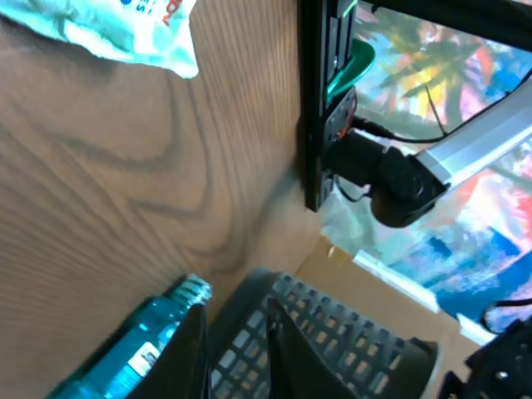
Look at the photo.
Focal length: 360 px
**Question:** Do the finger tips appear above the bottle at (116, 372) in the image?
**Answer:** yes

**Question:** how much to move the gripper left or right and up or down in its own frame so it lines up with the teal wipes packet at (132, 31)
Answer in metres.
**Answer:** 0.038 metres to the left, 0.072 metres up

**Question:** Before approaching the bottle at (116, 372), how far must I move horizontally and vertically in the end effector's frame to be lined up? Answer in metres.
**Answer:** 0.096 metres to the left, 0.190 metres down

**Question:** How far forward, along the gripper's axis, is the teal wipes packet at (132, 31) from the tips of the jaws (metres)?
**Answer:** 0.082 metres

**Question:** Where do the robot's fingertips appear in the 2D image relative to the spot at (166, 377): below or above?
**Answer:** above

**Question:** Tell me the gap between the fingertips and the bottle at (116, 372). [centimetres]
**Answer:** 25.6 centimetres

